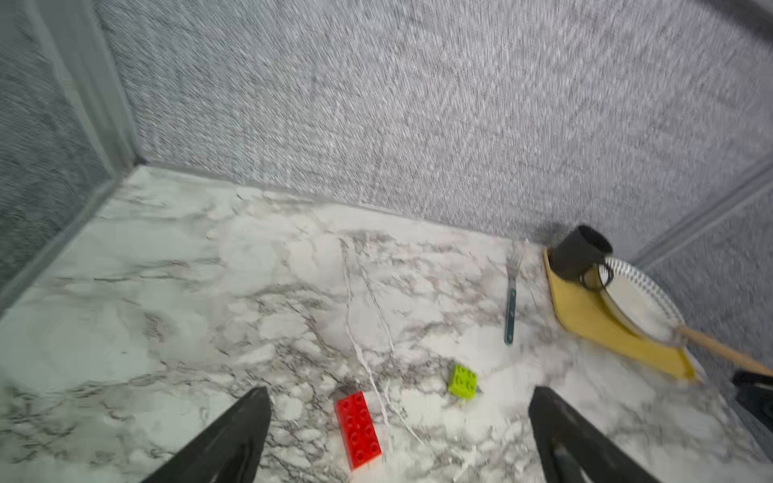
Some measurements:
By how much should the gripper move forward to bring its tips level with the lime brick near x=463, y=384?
175 mm

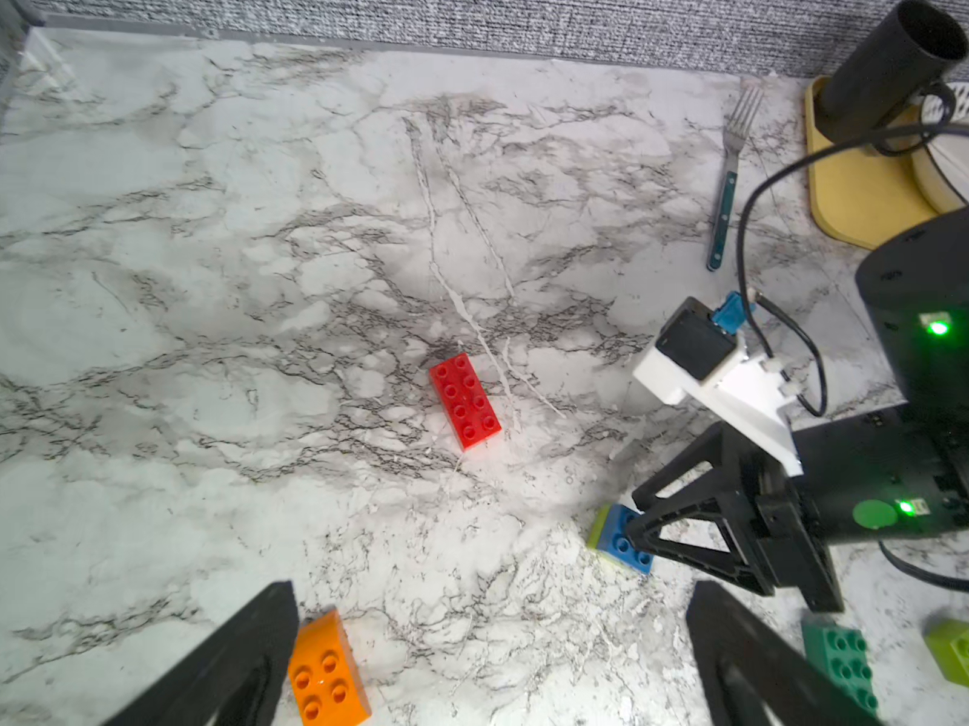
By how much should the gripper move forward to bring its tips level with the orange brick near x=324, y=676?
74 mm

